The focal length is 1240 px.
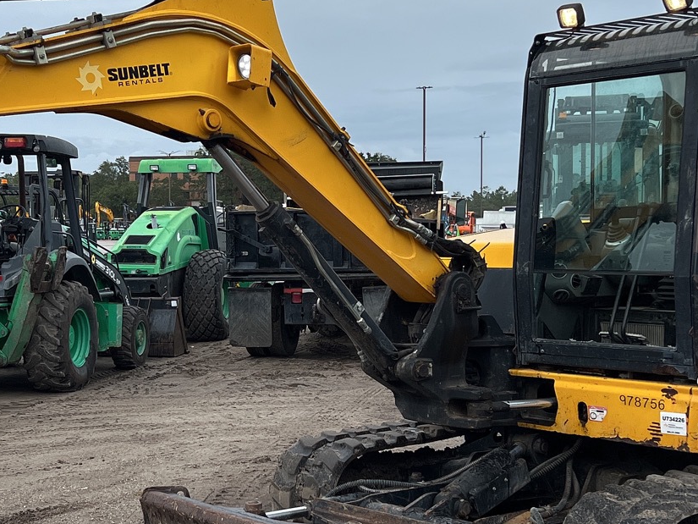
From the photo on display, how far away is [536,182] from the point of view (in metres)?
6.03

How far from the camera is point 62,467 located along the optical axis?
350 inches

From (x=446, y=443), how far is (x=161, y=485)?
271 cm

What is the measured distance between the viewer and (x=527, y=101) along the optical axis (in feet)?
20.0

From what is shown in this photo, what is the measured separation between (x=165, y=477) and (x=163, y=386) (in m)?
4.82

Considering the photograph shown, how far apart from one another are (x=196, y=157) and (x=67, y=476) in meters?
10.2

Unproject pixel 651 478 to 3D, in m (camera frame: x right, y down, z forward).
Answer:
(1.30, 0.94, 5.41)

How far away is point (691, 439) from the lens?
5.39m

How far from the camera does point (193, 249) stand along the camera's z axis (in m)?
17.3

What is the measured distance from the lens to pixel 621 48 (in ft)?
18.9

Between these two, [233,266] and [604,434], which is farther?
[233,266]

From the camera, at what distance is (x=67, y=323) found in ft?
41.3

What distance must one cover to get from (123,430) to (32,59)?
6480 millimetres

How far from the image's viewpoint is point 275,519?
230 inches

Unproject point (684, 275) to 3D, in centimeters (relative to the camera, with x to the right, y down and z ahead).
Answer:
(144, 6, 543)

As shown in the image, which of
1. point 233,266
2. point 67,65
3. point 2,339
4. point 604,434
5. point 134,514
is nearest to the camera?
point 67,65

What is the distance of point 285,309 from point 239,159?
31.3 feet

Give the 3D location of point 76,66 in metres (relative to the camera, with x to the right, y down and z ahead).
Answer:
(-1.01, -0.72, 4.52)

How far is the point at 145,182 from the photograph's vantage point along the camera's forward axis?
1855cm

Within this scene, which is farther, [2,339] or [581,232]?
[2,339]

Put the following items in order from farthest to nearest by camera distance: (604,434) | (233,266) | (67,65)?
(233,266) → (604,434) → (67,65)

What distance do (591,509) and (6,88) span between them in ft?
9.48
